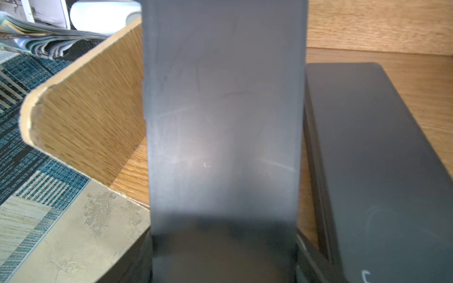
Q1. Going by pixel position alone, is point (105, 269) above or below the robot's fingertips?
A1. below

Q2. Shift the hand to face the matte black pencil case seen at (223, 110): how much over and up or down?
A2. 0.0 inches left; 2.7 inches up

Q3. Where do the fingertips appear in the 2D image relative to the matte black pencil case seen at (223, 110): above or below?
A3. below

